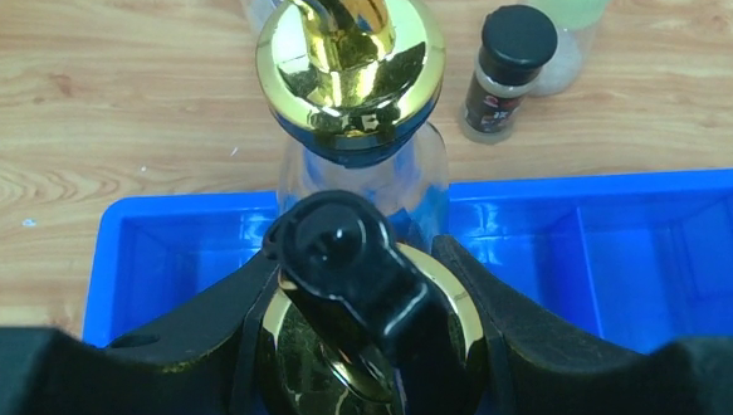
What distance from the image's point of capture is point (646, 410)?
41mm

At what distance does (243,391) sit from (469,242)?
285 mm

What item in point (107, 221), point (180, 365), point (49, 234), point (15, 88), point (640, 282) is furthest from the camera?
point (15, 88)

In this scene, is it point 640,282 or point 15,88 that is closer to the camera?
point 640,282

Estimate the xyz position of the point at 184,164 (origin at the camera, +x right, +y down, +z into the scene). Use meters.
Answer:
(-0.128, -0.031, 0.381)

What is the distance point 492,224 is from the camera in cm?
32.4

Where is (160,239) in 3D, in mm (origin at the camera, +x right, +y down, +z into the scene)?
(-120, 18, 319)

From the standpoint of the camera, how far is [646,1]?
41.2 centimetres

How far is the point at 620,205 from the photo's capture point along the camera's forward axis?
0.985 ft

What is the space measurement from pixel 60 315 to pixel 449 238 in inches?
12.22

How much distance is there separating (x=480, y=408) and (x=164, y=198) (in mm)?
236

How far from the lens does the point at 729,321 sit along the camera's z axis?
0.971 ft

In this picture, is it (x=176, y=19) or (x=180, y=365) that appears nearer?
(x=180, y=365)

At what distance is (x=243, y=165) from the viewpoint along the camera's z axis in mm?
380

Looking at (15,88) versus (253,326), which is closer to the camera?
(253,326)

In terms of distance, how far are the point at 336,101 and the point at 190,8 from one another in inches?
14.85

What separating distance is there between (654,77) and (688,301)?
6.52 inches

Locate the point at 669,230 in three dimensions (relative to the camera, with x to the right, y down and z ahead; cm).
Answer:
(19.7, 1.5, 35.1)

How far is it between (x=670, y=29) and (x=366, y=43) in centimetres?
40.7

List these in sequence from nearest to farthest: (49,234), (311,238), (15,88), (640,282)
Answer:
1. (311,238)
2. (640,282)
3. (49,234)
4. (15,88)

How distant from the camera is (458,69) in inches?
15.67

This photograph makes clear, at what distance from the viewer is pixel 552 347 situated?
0.073m

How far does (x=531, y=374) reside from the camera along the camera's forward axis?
6.0 centimetres
